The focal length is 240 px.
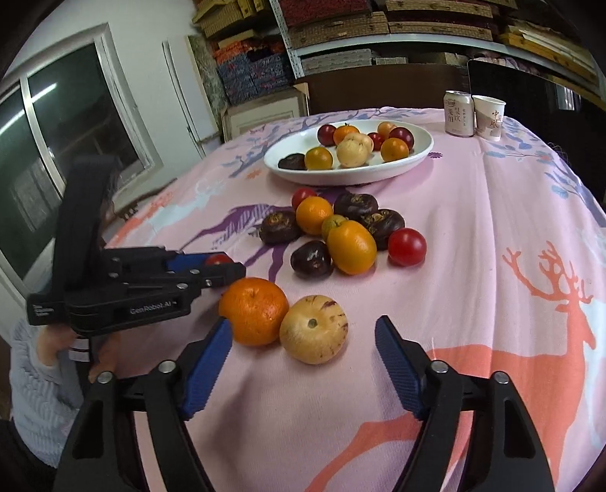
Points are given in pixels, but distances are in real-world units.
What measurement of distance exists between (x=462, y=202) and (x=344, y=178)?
0.436ft

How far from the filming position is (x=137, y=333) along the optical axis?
7.40 inches

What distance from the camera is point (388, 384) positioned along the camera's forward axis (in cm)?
11.0

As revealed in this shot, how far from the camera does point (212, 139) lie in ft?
4.793

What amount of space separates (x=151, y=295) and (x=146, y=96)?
4.985 feet

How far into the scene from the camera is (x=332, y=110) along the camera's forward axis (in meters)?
1.134

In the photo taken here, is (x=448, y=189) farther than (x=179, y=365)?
Yes

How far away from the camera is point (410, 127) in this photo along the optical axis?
0.333 metres

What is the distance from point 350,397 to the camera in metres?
0.111

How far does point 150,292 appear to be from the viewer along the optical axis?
0.116 metres

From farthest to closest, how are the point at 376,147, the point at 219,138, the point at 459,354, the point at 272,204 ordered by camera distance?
the point at 219,138, the point at 376,147, the point at 272,204, the point at 459,354

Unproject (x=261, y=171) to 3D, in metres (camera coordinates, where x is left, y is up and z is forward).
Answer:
(0.073, 0.132, 0.398)

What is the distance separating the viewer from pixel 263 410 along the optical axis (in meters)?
0.116

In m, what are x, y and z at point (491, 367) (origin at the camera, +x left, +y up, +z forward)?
(-0.112, -0.070, 0.092)

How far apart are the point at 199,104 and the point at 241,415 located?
171.6 centimetres

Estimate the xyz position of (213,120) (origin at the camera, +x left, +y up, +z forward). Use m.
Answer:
(0.628, 0.895, 1.421)

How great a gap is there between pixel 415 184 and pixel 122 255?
0.318 metres

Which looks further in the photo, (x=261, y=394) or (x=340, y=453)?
(x=261, y=394)

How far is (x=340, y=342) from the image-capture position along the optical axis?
0.399ft

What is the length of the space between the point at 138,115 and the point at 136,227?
115.3 centimetres

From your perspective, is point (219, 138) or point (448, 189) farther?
point (219, 138)

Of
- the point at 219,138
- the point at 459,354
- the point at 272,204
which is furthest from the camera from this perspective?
the point at 219,138

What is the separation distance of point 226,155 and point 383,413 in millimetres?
613
